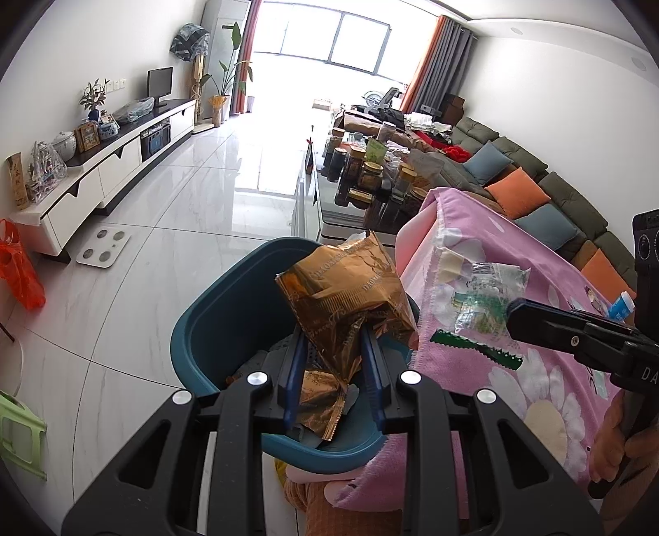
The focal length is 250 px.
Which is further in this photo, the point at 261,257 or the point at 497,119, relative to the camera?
the point at 497,119

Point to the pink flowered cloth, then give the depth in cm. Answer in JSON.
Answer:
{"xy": [517, 375], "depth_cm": 15.6}

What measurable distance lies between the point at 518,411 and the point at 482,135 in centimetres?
283.7

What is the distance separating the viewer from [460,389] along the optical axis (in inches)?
5.40

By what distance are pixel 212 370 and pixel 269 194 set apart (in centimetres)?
156.5

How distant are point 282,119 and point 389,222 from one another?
10.373ft

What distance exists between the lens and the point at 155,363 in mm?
672

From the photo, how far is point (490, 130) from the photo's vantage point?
2.033 meters

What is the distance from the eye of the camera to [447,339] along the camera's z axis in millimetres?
126

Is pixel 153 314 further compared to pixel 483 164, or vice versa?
pixel 483 164

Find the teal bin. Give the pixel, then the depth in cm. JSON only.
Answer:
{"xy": [231, 313], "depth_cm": 23.5}

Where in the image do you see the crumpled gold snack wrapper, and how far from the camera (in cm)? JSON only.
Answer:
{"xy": [346, 301], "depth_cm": 11.1}

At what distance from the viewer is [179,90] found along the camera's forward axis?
1882mm

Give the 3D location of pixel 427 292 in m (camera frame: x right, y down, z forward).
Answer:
(0.081, 0.023, 0.207)

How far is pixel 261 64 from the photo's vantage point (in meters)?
3.314

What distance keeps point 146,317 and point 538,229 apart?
2211mm

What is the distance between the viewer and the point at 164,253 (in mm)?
1027

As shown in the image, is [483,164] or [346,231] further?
[483,164]

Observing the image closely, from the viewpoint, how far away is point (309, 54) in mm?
3416

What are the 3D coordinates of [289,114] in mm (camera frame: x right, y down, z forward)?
(-703, -2423, 3531)
